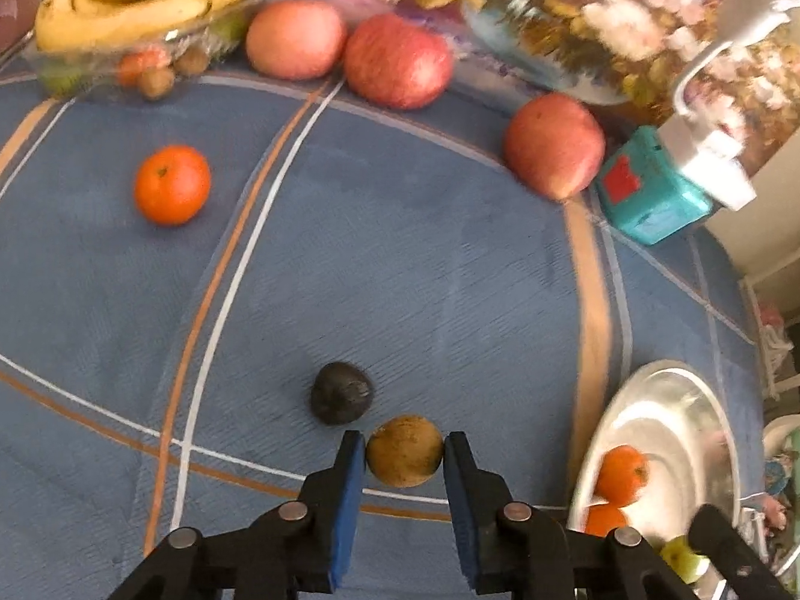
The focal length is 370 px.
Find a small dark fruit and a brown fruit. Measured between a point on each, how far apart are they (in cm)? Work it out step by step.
Small dark fruit: pixel (341, 396), depth ≈ 13.6 cm
Brown fruit: pixel (405, 451), depth ≈ 11.2 cm
Difference in the image plane ≈ 2.7 cm
Depth difference = 13.6 - 11.2 = 2.4 cm
Distance = sqrt(difference in the image plane^2 + depth difference^2) = sqrt(2.7^2 + 2.4^2) = 3.6 cm
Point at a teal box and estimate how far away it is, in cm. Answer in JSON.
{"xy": [649, 201], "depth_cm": 23.4}
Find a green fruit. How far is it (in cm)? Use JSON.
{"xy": [682, 559], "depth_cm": 15.7}
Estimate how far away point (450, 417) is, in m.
0.166
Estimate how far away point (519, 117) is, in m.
0.212
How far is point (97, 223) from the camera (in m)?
0.135
